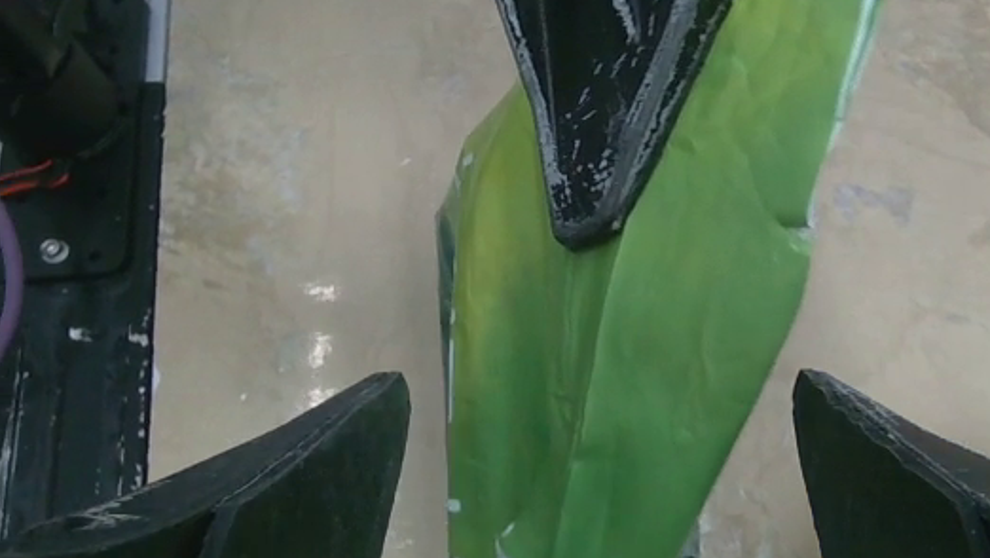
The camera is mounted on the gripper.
- fingers to the green litter bag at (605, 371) how far
A: 2.6 cm
B: 5.3 cm
- A
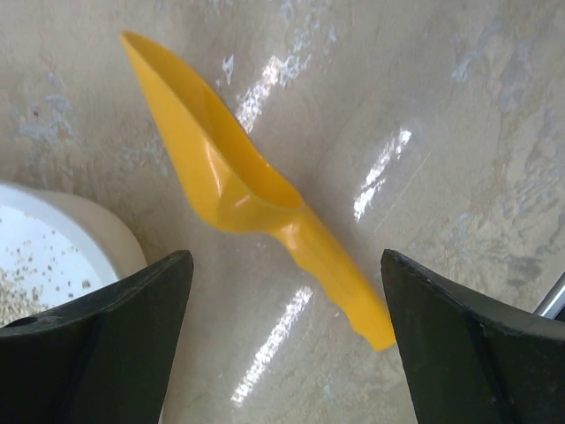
- fingers to the yellow scoop how far
A: 4.0 cm
B: 6.7 cm
C: 11.3 cm
D: 19.1 cm
- A
